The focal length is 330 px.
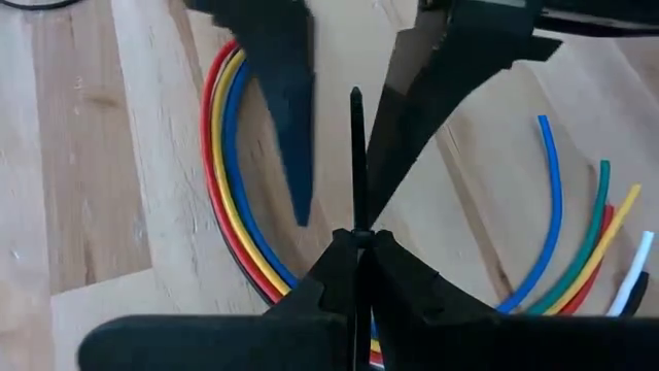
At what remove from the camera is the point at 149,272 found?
15.8cm

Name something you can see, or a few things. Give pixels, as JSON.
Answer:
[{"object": "thin black zip tie", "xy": [356, 155]}]

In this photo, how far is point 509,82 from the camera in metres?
0.233

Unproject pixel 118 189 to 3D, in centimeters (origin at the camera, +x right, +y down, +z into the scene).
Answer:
(-10.9, 0.0, 17.0)

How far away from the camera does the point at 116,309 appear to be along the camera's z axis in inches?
5.94

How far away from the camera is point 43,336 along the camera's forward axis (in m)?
0.143

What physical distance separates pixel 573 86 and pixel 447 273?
17.7 centimetres

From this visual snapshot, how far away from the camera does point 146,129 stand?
18.3 cm

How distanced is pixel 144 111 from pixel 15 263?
0.307 ft

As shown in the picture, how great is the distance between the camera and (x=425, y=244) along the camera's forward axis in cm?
18.3

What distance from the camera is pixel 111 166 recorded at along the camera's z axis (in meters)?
0.173

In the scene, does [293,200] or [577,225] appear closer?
[293,200]

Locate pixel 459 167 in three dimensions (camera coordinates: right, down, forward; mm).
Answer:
(78, -13, 203)

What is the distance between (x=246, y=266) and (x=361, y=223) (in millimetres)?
73

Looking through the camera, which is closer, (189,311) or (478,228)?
(189,311)

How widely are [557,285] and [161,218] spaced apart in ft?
0.711

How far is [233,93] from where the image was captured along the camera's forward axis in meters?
0.193

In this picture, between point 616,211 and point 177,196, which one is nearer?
point 177,196
